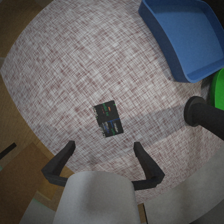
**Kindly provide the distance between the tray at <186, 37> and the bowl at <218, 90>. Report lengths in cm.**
21.6 cm.

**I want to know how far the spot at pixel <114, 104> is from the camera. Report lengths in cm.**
23.0 cm.

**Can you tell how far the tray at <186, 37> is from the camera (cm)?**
17.3 cm.

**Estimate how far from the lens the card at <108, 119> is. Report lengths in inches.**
9.4 in.

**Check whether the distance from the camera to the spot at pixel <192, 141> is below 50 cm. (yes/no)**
Yes.

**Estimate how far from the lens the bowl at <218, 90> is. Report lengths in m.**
0.208 m.

